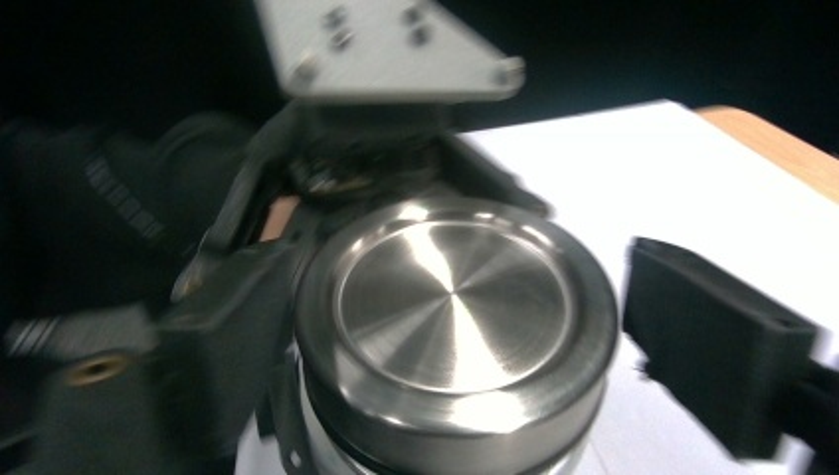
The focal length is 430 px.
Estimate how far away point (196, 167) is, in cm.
24.3
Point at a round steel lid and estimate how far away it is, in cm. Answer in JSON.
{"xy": [458, 321], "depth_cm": 8.1}
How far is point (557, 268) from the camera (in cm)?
8.9
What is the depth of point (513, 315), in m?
0.08
